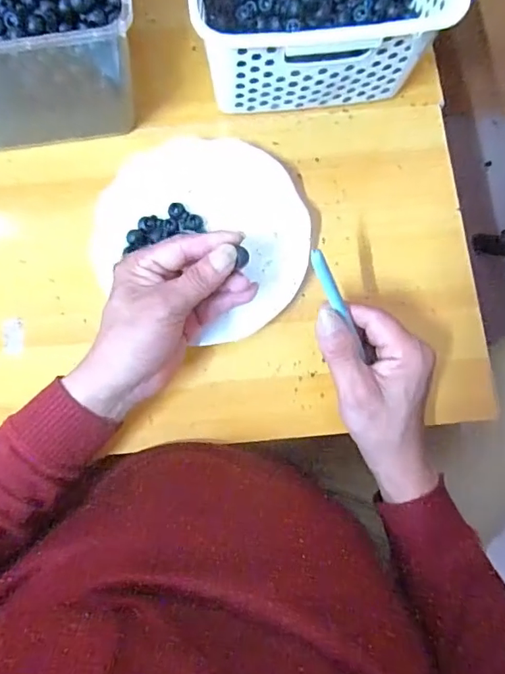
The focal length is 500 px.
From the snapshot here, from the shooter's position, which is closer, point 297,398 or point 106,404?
point 106,404

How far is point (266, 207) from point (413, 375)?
194mm

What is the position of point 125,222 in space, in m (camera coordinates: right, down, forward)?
(-0.112, -0.101, 0.431)

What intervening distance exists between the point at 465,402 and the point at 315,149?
0.867 feet

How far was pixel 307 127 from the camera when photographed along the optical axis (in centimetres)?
47.6

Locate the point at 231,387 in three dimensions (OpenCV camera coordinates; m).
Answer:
(-0.019, 0.043, 0.429)

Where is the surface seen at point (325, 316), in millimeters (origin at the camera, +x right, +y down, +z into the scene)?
(51, -15, 353)

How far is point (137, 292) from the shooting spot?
330mm

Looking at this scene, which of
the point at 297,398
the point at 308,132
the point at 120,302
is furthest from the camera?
the point at 308,132

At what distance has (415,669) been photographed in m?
0.383

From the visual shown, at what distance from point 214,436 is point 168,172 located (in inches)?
9.36

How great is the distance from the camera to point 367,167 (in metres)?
0.465

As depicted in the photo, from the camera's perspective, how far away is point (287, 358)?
43.5 centimetres

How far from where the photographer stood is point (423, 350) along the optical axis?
13.91 inches

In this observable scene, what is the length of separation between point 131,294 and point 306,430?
19.1cm

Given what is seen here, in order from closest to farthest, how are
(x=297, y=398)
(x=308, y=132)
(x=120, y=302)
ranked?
(x=120, y=302) → (x=297, y=398) → (x=308, y=132)

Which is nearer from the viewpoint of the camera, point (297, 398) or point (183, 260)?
point (183, 260)

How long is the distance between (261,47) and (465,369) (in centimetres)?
31.1

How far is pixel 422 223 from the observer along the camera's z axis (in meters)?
0.456

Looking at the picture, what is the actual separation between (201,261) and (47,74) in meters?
0.211

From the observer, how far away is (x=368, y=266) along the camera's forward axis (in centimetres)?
45.1

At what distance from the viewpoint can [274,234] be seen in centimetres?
43.8
